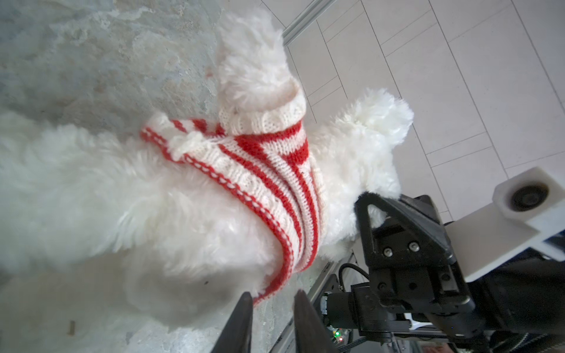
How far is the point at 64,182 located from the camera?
68mm

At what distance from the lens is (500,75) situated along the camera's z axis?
48.1cm

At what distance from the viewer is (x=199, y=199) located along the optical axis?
0.085 m

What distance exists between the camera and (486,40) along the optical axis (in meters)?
0.487

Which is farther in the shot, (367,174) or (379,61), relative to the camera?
(379,61)

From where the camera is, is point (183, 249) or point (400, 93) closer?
point (183, 249)

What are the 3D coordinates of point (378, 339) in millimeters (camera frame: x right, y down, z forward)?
(185, 246, 342)

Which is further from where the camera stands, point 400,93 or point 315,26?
point 315,26

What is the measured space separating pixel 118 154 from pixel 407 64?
2.432ft

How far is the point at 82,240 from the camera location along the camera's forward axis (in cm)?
7.1

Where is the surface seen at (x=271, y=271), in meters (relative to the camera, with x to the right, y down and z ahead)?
(0.000, 0.042, 0.105)

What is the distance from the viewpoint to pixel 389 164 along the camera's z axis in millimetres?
152

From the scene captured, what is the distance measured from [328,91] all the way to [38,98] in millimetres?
698

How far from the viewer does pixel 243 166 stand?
8.9cm

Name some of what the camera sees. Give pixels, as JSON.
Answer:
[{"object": "hem", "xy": [268, 287]}]

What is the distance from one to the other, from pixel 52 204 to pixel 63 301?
0.153 m

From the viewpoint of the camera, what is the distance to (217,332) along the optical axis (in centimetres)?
24.3

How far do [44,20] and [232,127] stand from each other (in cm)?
28.5
